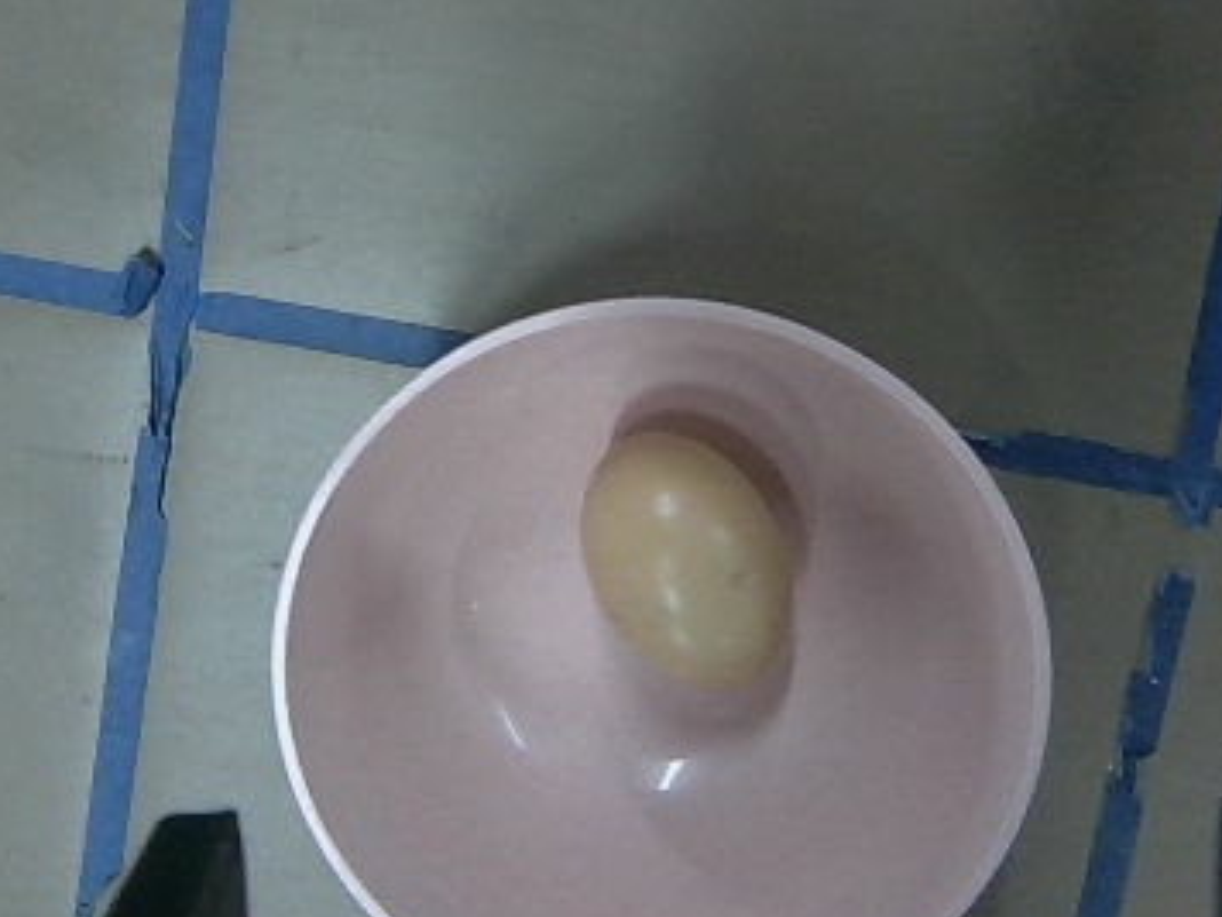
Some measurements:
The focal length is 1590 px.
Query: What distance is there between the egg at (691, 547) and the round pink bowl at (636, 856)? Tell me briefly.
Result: About 0.08 m.
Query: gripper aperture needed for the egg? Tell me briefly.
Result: Somewhere near 0.04 m.
